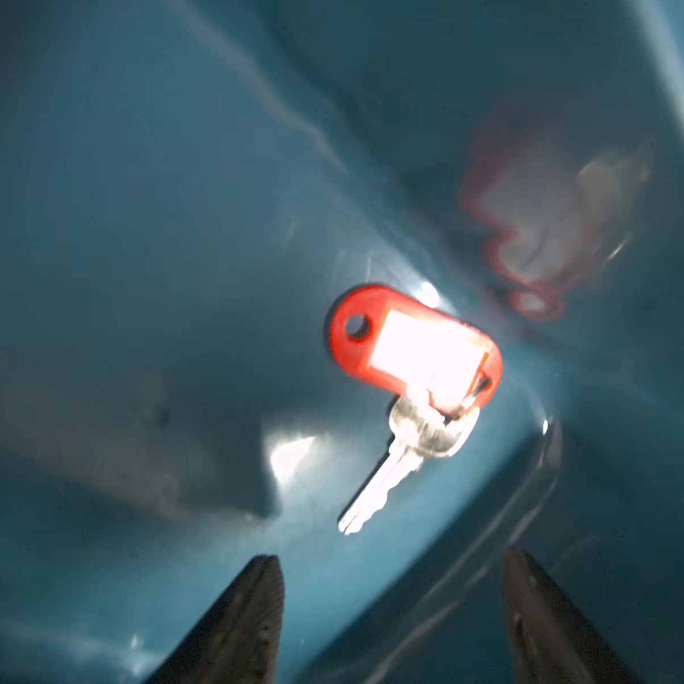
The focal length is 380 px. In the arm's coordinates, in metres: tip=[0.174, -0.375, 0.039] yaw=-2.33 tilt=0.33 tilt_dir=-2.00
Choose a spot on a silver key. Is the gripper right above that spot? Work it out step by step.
Silver key: pixel (424, 438)
Spot straight below the gripper: (374, 516)
Offset right in the picture ~ 0.014 m
Offset up in the picture ~ 0.023 m
Picture right, in the arm's axes = (cos(yaw), sin(yaw)) = (cos(-2.33), sin(-2.33)) = (-0.688, -0.725)
Picture up, in the arm's axes = (-sin(yaw), cos(yaw)) = (0.725, -0.688)
Move = offset right * picture right + offset up * picture up = 0.014 * (-0.688, -0.725) + 0.023 * (0.725, -0.688) = (0.007, -0.026) m
Goal = tip + move = (0.174, -0.375) + (0.007, -0.026) = (0.181, -0.401) m
Length of the move = sqrt(0.007**2 + (-0.026)**2) = 0.027 m
Lined up (within 0.02 m)? 0.027 >= 0.02, so no
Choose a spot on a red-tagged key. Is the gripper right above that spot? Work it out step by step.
Red-tagged key: pixel (402, 345)
Spot straight below the gripper: (374, 516)
Offset right in the picture ~ 0.006 m
Offset up in the picture ~ 0.050 m
Picture right, in the arm's axes = (cos(yaw), sin(yaw)) = (cos(-2.33), sin(-2.33)) = (-0.688, -0.725)
Picture up, in the arm's axes = (-sin(yaw), cos(yaw)) = (0.725, -0.688)
Move = offset right * picture right + offset up * picture up = 0.006 * (-0.688, -0.725) + 0.050 * (0.725, -0.688) = (0.032, -0.039) m
Goal = tip + move = (0.174, -0.375) + (0.032, -0.039) = (0.206, -0.414) m
Length of the move = sqrt(0.032**2 + (-0.039)**2) = 0.050 m
Lined up (within 0.02 m)? 0.050 >= 0.02, so no
